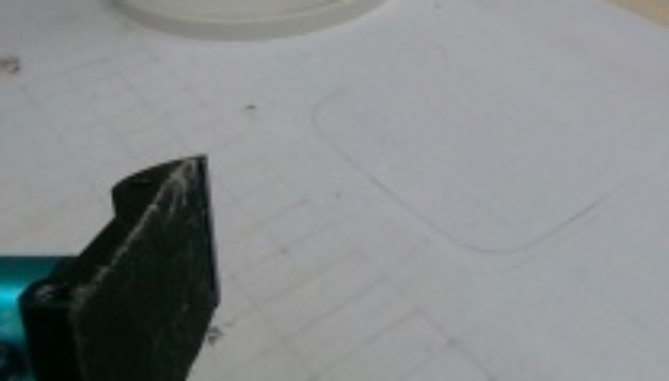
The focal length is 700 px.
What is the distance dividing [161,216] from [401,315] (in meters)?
0.185

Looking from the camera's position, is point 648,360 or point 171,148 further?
point 171,148

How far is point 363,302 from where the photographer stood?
0.268 meters

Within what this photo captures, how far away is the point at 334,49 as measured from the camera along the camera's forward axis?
1.346ft

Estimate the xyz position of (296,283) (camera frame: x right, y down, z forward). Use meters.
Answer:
(-0.014, 0.036, 0.277)

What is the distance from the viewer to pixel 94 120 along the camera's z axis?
37.0 cm

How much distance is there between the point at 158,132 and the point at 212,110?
0.102 feet

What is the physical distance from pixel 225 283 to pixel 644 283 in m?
0.165

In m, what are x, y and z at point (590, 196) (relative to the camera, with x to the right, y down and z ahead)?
(0.115, 0.003, 0.303)

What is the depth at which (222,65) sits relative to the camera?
0.404 m

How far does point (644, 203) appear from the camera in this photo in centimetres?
29.8

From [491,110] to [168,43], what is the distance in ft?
0.656

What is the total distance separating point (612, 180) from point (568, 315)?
0.085 m

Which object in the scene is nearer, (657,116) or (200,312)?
(200,312)

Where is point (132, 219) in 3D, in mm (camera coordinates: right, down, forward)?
(-23, 3, 84)

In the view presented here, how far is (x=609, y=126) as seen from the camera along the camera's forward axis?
0.341 metres

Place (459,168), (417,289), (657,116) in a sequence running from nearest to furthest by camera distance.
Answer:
(417,289), (459,168), (657,116)

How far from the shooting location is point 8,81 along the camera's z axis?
40.4 centimetres

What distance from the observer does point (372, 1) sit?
1.459ft

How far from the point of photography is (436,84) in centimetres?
37.7

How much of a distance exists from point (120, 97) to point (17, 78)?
0.068 meters

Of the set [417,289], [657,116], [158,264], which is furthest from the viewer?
[657,116]
